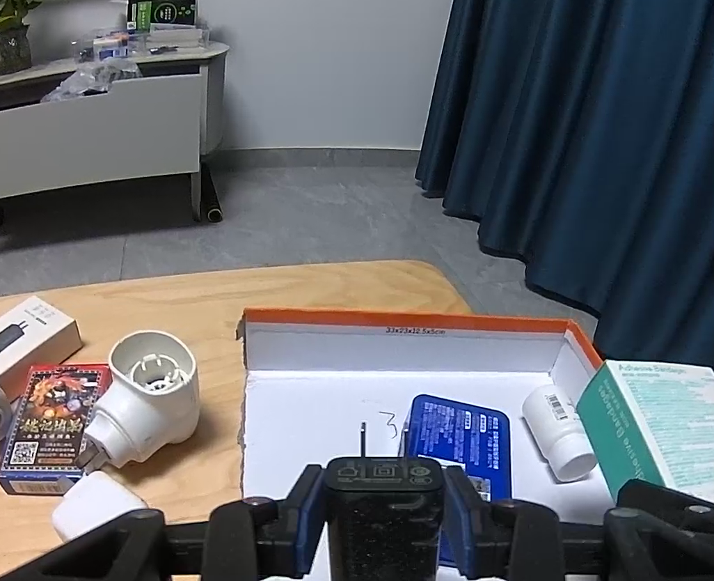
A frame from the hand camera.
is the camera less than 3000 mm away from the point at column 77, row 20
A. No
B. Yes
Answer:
B.
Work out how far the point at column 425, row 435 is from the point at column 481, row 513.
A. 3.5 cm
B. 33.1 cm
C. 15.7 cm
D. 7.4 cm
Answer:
C.
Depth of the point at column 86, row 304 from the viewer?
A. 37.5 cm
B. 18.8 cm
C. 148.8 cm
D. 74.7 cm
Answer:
A.
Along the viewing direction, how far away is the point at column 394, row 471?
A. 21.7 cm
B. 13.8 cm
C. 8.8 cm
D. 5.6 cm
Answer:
B.
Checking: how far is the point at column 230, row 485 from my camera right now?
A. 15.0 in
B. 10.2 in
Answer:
B.
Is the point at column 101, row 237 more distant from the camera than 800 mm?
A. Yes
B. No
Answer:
A.
